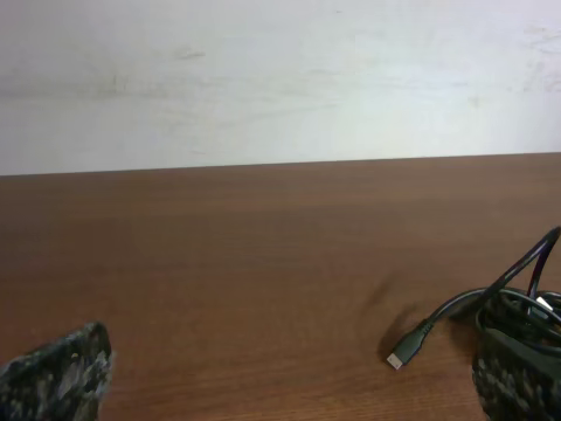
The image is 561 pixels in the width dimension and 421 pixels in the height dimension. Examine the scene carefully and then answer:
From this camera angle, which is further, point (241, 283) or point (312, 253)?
point (312, 253)

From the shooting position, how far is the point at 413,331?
29.4cm

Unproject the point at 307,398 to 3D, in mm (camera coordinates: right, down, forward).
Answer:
(20, 134, 269)

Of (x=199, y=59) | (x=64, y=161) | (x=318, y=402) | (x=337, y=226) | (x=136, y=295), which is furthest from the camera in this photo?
(x=64, y=161)

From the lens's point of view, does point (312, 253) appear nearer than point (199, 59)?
Yes

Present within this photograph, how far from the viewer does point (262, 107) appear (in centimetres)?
59.1

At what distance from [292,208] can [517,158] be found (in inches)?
17.47

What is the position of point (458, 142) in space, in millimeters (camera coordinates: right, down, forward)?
(315, -121, 653)

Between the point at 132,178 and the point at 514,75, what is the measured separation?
0.638 m

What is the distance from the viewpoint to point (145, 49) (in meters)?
0.537

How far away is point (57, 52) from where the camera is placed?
1.738ft

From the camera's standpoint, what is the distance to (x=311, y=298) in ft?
1.176

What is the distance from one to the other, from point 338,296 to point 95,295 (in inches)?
9.11

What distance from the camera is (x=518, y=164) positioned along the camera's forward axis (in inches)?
25.04

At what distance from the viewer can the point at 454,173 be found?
1.981 feet

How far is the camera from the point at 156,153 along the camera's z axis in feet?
2.010

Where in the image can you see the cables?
(545, 322)

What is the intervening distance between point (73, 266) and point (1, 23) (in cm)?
34.7
